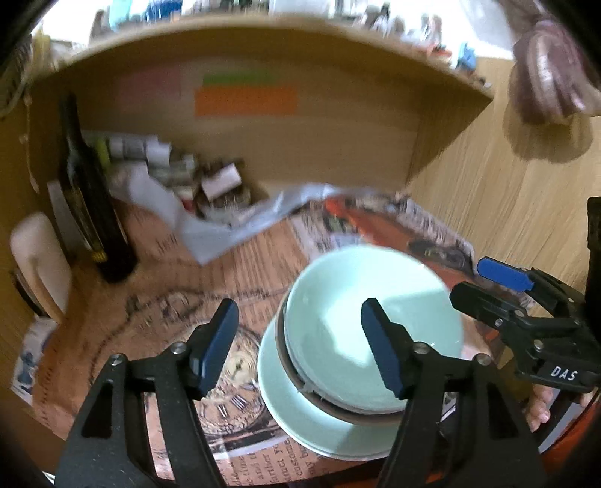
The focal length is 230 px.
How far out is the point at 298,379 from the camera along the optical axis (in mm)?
130

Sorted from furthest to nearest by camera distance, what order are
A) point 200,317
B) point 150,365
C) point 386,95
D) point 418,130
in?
point 418,130
point 386,95
point 200,317
point 150,365

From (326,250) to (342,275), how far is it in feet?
0.618

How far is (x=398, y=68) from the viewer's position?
0.299m

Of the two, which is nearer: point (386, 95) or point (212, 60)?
point (212, 60)

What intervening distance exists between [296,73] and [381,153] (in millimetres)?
277

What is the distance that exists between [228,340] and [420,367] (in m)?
0.081

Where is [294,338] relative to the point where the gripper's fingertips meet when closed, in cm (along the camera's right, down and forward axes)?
(-0.3, 3.2, 2.2)

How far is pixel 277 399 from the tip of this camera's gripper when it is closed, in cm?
10.0

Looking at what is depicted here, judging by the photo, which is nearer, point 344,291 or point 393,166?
point 344,291

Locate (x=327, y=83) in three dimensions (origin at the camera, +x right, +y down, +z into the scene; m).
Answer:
(0.058, -0.332, 0.394)

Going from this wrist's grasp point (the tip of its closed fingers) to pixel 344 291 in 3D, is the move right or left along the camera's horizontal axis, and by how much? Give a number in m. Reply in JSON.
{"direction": "right", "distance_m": 0.042}

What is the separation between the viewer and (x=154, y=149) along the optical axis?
281 mm

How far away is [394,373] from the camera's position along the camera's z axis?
0.068 meters

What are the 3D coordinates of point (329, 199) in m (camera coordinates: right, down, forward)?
(0.074, -0.105, 0.555)

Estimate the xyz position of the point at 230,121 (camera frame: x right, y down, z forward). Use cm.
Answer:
(-13.9, -24.3, 40.2)

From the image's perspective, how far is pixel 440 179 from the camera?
1.451 feet

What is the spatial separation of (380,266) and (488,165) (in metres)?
0.343

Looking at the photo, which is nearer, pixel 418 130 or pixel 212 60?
pixel 212 60

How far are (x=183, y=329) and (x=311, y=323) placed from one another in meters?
0.156

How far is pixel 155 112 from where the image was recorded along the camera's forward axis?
1.118 ft

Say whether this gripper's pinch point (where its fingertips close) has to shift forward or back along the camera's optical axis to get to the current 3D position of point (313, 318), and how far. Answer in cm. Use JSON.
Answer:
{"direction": "forward", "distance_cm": 5.5}

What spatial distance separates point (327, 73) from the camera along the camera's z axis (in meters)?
0.380

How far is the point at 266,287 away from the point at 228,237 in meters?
0.135

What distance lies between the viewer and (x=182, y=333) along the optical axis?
22.4 cm

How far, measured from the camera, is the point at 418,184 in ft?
1.701

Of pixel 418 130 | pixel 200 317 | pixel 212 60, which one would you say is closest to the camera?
pixel 200 317
